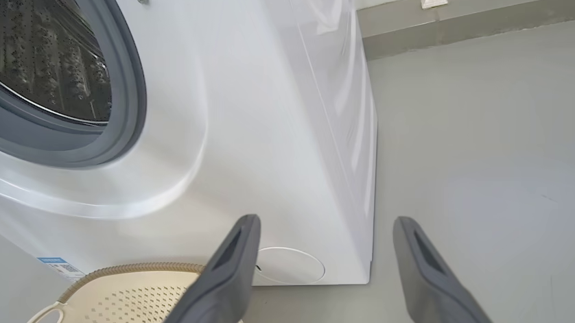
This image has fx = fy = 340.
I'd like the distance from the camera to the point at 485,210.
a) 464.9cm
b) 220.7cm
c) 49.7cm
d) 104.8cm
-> c
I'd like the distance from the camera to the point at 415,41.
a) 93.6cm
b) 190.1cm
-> a
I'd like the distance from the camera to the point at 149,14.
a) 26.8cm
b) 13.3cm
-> a
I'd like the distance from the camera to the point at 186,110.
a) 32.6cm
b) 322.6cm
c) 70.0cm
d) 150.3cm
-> a
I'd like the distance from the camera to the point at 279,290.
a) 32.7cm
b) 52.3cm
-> b
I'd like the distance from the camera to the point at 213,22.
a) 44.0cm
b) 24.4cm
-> b
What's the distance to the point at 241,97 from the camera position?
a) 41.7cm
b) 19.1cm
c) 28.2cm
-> c
